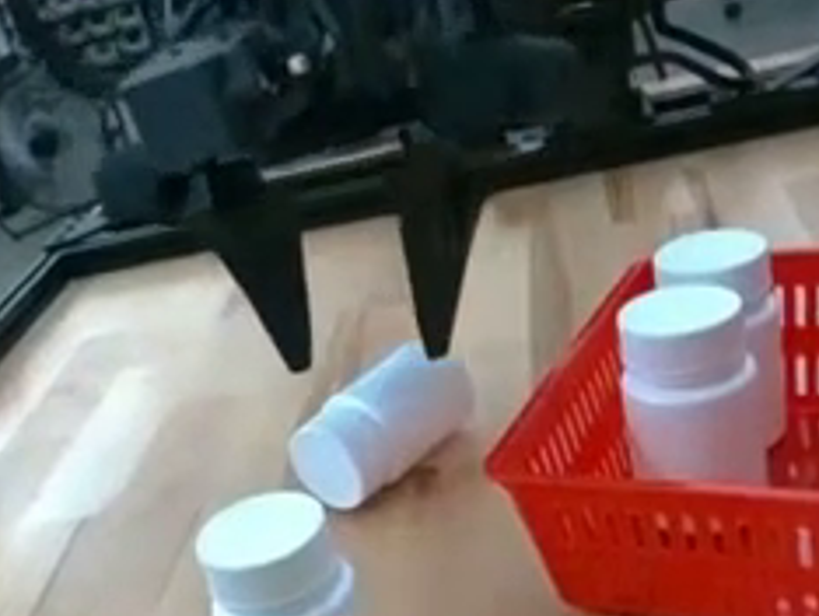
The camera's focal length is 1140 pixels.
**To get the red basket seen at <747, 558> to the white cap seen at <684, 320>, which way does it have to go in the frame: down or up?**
up

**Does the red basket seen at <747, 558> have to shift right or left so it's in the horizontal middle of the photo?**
left

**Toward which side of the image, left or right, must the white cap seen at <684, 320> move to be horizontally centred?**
left

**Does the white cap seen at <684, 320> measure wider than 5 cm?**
no

